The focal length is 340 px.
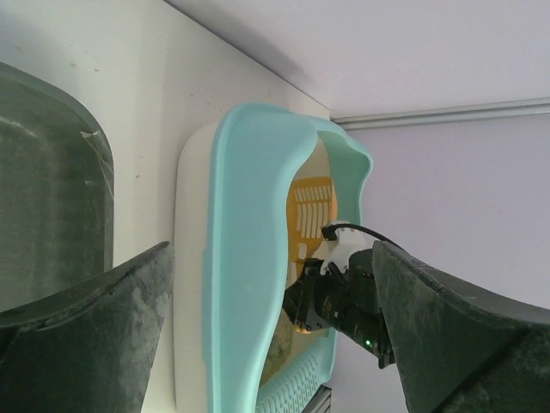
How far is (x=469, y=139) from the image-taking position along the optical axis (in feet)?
2.504

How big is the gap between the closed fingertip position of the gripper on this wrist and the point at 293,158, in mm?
202

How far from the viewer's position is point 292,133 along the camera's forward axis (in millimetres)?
350

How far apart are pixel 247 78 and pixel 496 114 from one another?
562mm

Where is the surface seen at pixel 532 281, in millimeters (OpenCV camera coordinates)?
(538, 158, 698)

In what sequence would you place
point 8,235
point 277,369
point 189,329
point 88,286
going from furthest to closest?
point 277,369 > point 189,329 > point 8,235 > point 88,286

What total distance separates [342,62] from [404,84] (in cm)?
16.4

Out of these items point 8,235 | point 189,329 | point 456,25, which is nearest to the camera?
point 8,235

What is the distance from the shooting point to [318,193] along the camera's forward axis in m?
0.533

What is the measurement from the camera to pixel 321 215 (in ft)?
1.723

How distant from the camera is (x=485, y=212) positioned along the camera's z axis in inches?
29.35

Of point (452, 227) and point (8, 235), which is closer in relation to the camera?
point (8, 235)

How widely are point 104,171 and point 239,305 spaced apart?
184mm

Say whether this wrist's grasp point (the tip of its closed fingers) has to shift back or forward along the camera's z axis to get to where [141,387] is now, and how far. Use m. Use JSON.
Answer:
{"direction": "back", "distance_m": 0.037}

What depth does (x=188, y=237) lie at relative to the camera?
38.4 cm

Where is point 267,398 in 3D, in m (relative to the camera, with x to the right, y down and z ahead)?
(-0.013, 0.260, 0.451)

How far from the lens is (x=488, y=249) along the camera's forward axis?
74.1 centimetres

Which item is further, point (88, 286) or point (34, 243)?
point (34, 243)

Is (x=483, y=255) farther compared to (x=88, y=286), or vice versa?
(x=483, y=255)

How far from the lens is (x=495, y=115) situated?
0.729 m

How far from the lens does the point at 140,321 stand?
11.2 centimetres

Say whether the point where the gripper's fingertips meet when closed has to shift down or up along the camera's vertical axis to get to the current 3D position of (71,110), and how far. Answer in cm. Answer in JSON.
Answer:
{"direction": "up", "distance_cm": 9.2}

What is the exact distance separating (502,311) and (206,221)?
0.308 meters

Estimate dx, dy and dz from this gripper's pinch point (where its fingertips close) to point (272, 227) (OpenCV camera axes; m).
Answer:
(-0.003, 0.002, 0.192)

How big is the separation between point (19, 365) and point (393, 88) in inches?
28.35

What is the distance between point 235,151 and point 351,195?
0.279m

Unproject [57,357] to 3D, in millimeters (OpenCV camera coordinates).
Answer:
(-47, 32, 70)
